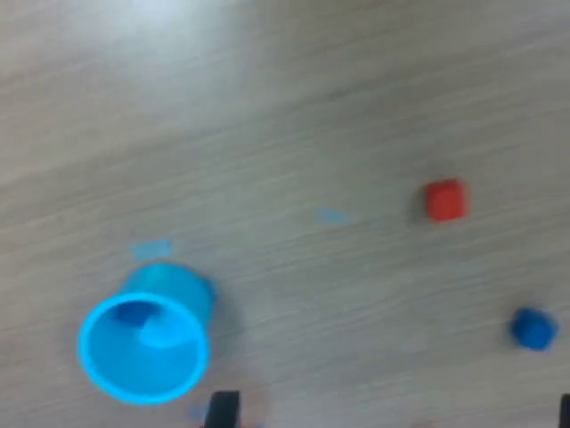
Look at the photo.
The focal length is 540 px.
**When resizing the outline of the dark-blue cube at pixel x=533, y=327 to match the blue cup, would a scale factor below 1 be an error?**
yes

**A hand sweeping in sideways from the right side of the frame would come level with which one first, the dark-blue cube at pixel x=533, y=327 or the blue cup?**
the dark-blue cube

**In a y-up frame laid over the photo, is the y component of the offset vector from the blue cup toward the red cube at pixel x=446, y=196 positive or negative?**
positive

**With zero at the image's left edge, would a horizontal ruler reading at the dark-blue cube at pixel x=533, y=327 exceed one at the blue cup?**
yes

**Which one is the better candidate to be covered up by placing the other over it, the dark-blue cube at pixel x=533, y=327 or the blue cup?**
the dark-blue cube

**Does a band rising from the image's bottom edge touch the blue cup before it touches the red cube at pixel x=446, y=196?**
yes

